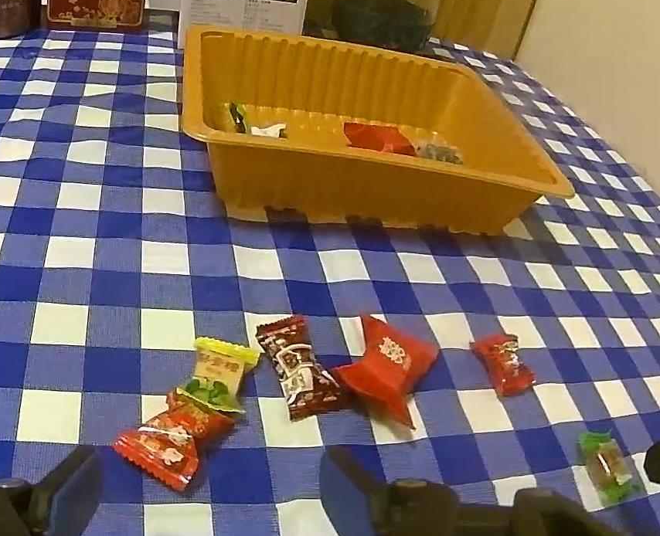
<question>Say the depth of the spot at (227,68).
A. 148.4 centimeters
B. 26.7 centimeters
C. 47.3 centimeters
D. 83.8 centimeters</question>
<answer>C. 47.3 centimeters</answer>
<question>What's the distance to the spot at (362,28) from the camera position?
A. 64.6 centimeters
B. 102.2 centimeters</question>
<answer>A. 64.6 centimeters</answer>
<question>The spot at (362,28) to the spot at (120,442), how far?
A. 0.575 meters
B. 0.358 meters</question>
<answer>A. 0.575 meters</answer>
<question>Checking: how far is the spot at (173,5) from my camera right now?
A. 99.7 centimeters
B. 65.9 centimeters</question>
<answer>B. 65.9 centimeters</answer>
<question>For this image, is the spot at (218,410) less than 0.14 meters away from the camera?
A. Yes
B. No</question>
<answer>B. No</answer>
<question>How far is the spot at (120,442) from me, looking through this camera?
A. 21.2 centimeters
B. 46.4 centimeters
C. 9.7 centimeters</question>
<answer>A. 21.2 centimeters</answer>
